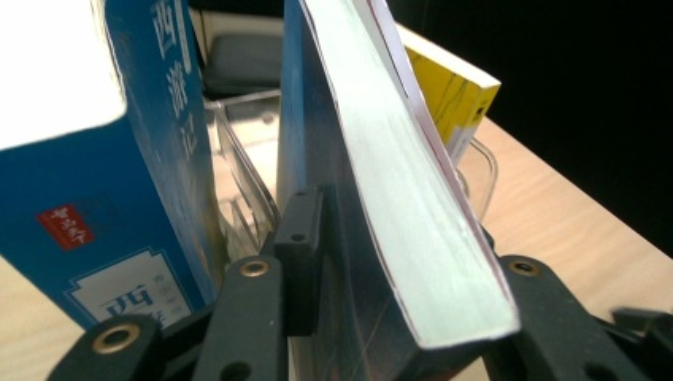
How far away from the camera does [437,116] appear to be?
0.159 metres

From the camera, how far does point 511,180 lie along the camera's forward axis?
18.29 inches

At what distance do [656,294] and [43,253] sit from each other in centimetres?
50.3

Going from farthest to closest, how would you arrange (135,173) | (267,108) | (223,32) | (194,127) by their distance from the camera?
(223,32)
(267,108)
(194,127)
(135,173)

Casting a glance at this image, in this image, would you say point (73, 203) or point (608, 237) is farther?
point (608, 237)

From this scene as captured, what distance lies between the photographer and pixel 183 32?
0.632 ft

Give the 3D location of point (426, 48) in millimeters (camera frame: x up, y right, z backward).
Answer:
(66, 42, -160)

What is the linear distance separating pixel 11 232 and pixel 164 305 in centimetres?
4.2

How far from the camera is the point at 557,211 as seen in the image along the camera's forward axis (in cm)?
43.2

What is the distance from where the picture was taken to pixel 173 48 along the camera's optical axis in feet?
0.576

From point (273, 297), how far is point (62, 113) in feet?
0.167

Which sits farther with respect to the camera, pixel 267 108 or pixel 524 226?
pixel 524 226

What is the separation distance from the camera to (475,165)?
26.1cm

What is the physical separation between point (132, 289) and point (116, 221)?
0.025 metres

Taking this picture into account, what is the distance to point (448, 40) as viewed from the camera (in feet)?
4.138

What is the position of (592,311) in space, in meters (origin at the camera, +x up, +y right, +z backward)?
(-0.119, 0.252, -0.336)

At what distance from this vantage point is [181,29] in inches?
7.43

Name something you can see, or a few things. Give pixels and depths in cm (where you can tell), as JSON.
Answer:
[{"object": "yellow book", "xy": [456, 103], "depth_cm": 15.0}, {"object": "blue-covered book", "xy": [413, 238]}]
